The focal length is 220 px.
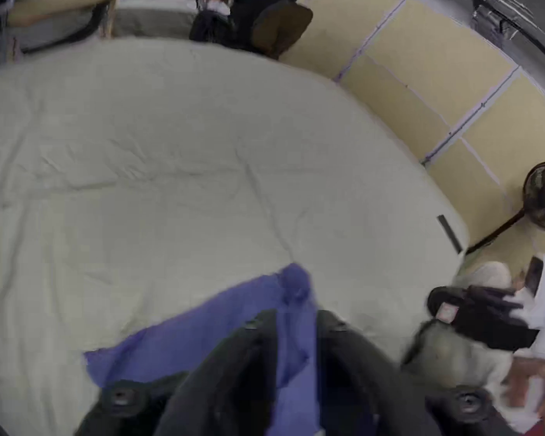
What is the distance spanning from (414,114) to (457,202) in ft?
2.095

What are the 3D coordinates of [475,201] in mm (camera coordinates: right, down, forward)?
(1195, -97, 931)

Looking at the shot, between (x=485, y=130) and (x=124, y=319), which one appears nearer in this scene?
(x=124, y=319)

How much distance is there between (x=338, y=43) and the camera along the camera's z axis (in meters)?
1.433

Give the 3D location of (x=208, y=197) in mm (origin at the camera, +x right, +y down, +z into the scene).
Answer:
(-97, -30, 325)

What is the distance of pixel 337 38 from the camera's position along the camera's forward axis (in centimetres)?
142.8

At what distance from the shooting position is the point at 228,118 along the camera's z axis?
1.510ft

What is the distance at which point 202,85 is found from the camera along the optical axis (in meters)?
0.500

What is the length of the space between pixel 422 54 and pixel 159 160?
1.662 m

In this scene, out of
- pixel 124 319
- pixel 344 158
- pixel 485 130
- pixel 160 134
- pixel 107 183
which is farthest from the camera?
pixel 485 130

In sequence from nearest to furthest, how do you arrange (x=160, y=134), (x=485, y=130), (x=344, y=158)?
(x=160, y=134)
(x=344, y=158)
(x=485, y=130)

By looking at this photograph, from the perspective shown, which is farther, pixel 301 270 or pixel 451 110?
pixel 451 110

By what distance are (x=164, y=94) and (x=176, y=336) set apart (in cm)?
47.9

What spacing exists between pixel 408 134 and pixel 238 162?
1330mm

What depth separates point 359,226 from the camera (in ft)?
1.403

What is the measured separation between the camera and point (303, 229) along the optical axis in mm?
364

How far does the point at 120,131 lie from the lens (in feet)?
1.049

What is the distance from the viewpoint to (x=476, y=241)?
37.37 inches

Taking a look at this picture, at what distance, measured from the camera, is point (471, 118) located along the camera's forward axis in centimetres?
84.9

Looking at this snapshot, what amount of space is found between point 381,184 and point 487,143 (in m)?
0.995

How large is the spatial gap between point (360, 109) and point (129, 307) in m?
1.190

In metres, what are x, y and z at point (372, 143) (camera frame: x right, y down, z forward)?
(0.377, -0.289, 0.750)
